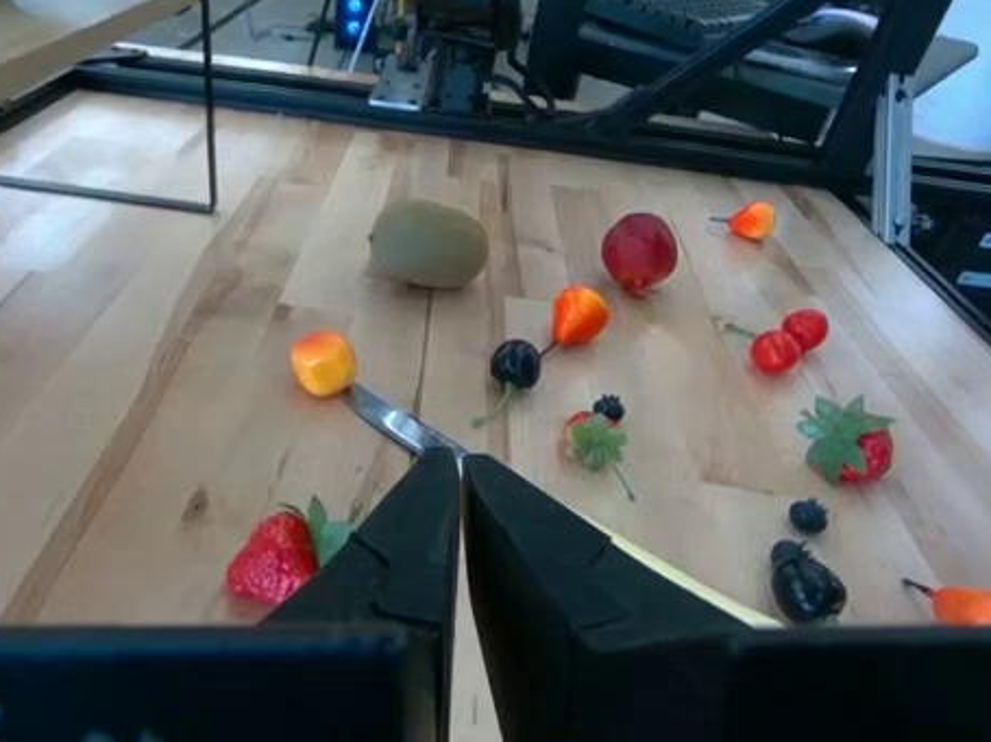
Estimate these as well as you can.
(1) With 8 centimeters more along my pointing direction, would I still be short of the strawberry at pixel (273, 562)?
Solution: yes
(2) Up or down in my own frame, to aim at the strawberry at pixel (273, 562)?
Solution: down
(3) Work out how far left or right the strawberry at pixel (273, 562) is from the claw. (in centimetres)
Solution: 5 centimeters to the left
